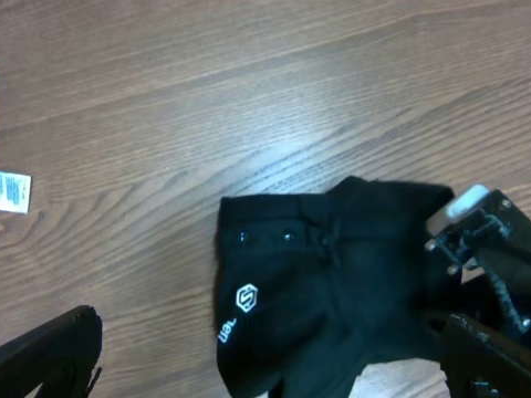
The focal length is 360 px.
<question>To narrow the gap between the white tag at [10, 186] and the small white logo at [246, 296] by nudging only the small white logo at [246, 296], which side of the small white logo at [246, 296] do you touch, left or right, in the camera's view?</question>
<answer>right</answer>
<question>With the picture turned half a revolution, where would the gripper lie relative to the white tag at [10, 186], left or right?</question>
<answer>left</answer>
